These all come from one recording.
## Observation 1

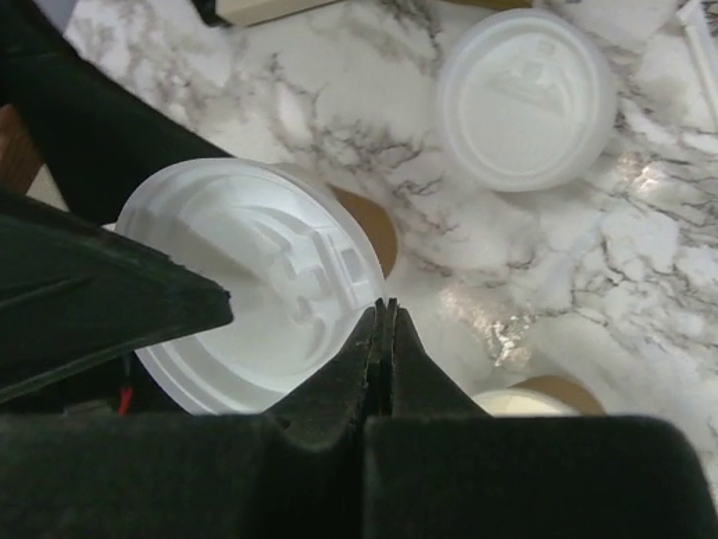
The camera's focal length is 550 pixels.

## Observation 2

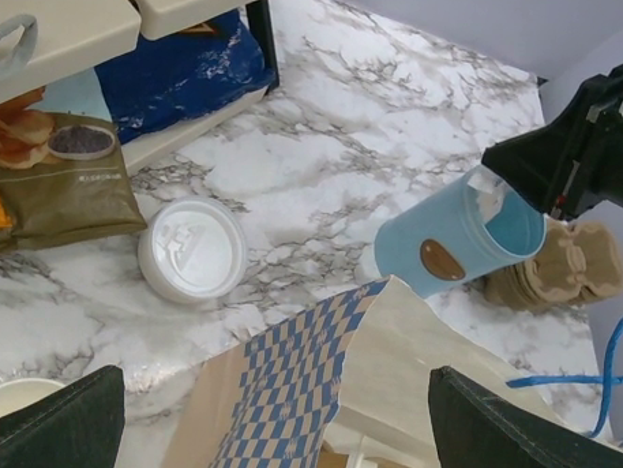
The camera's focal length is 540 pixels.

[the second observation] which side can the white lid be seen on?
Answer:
Left.
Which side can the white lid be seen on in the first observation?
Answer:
Right.
